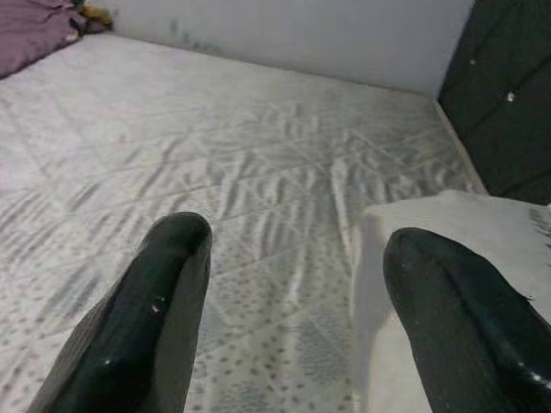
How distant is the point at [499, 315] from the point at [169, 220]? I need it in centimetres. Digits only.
6.9

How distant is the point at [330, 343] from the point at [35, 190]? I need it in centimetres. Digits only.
51.1

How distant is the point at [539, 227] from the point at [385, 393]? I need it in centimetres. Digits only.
29.1

